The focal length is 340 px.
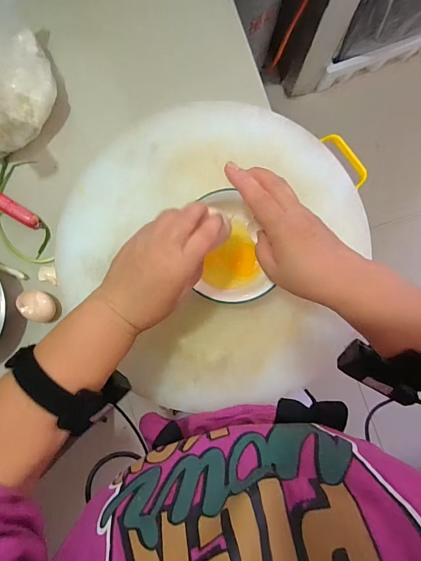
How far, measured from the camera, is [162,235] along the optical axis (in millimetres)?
278

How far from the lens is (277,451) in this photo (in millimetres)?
247

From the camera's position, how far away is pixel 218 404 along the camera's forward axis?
43.5cm

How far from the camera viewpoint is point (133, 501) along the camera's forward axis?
215mm

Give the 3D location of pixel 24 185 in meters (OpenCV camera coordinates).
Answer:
(-0.275, -0.138, 0.476)

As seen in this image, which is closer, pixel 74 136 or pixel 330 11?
pixel 74 136

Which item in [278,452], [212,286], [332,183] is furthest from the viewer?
[332,183]

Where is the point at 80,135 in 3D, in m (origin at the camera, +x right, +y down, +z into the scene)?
(-0.194, -0.212, 0.490)

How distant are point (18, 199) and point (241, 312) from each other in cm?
36.2

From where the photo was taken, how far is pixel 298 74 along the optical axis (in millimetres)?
1263

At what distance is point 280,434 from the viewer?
26.3 cm

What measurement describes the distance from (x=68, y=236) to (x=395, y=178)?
1563mm

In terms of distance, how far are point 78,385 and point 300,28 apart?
1192 mm

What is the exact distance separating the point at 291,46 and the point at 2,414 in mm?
1282

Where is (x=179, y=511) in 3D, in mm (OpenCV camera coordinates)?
(-21, 147, 206)

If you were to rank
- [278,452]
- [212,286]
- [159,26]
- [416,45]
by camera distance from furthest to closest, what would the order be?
[416,45], [159,26], [212,286], [278,452]

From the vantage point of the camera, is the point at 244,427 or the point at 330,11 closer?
the point at 244,427

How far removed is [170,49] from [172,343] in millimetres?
442

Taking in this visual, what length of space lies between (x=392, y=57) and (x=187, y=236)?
1481 millimetres

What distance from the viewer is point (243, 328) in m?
0.447

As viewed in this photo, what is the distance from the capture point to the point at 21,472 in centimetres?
22.4

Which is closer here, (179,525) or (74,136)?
(179,525)

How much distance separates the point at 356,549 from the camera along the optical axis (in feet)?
0.578
